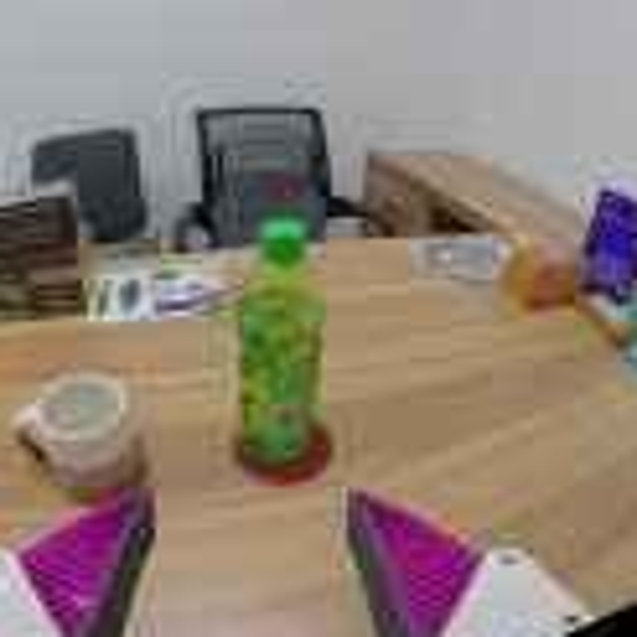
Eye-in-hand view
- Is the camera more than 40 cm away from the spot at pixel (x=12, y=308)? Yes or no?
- Yes.
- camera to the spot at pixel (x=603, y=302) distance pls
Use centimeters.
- 61.4 cm.
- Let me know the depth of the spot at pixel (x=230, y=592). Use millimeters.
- 267 mm.
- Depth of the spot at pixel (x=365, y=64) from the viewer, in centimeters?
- 167.3 cm.
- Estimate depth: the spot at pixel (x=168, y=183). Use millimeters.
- 1682 mm.
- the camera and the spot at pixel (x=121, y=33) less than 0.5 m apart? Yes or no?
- No.
